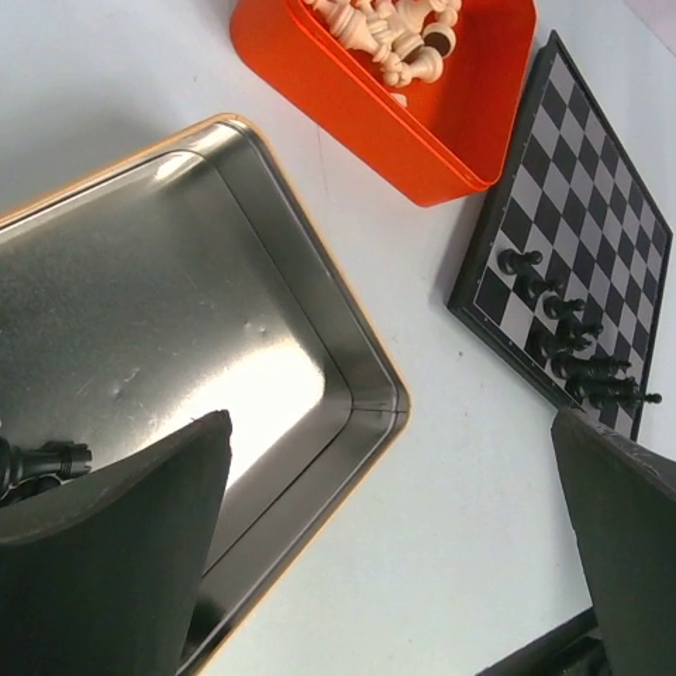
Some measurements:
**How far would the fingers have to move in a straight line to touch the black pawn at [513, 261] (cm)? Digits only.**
30.2

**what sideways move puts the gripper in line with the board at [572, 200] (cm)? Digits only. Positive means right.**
16.8

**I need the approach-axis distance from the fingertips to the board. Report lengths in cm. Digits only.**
34.9

